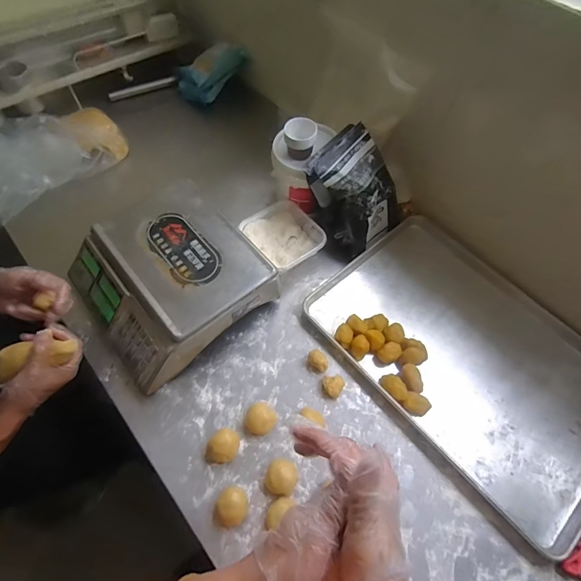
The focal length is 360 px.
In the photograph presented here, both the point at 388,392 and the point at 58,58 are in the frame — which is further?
the point at 58,58

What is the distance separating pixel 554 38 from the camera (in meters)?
0.523

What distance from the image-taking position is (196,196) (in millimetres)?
778

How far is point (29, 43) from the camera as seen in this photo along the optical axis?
3.169 feet

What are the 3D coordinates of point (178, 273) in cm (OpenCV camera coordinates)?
(-21.0, -3.1, 68.1)

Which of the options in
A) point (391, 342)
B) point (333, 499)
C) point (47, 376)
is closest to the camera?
point (333, 499)

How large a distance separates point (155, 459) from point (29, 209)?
0.690 metres

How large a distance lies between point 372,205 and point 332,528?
0.638 m

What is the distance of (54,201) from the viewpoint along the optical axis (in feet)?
3.018

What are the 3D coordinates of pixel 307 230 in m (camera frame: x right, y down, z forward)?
(0.042, -0.145, 0.872)

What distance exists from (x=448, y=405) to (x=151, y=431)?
0.571 m

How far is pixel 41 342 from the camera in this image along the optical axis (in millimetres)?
590

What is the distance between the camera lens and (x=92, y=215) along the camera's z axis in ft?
3.227

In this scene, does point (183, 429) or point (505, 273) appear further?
point (505, 273)

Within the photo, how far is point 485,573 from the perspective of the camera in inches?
23.08

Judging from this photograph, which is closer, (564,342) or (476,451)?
(476,451)

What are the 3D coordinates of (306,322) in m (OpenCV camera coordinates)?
(0.035, 0.067, 0.779)

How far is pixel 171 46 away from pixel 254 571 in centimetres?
134.1

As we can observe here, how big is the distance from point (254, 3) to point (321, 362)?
3.547ft

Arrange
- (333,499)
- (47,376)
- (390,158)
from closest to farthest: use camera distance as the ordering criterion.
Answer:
(333,499) < (47,376) < (390,158)

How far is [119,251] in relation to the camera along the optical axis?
0.696 meters

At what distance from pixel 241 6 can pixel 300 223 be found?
0.757 metres

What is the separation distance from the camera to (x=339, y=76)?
2.760 feet
